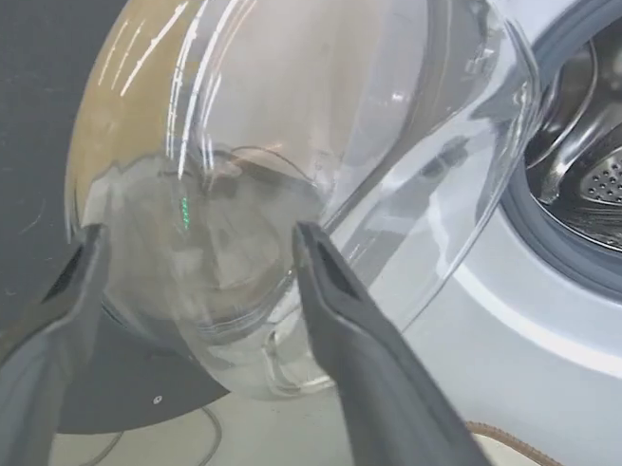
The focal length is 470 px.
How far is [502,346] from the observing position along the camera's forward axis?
59.8cm

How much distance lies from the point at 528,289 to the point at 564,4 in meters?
0.295

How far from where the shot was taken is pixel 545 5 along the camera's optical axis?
1.440ft

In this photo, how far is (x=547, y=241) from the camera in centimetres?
54.0

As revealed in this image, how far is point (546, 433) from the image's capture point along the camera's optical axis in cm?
63.8

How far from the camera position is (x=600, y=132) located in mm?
810

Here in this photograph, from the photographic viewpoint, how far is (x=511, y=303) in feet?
1.924

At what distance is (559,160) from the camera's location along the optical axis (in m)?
0.858

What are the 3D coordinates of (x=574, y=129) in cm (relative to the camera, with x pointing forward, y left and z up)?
(82.8, -41.6, 16.8)

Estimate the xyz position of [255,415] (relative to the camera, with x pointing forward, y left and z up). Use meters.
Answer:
(0.700, 0.083, -0.270)

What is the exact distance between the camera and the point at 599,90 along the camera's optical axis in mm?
786

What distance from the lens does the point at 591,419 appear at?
0.604m

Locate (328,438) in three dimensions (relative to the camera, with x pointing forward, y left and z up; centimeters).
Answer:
(69.3, -2.1, -29.2)

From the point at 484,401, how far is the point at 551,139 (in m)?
0.452
